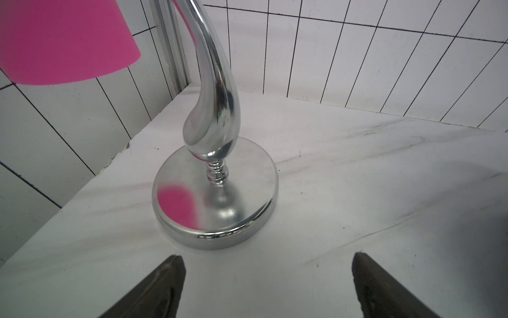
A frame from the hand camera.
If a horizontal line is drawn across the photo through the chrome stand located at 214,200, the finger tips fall below it.
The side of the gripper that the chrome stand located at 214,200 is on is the left.
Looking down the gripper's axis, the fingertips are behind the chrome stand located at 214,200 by 3.5 in.
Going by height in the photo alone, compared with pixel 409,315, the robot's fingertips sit higher.
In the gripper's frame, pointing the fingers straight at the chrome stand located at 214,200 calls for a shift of 1.9 in left and 1.3 in down.
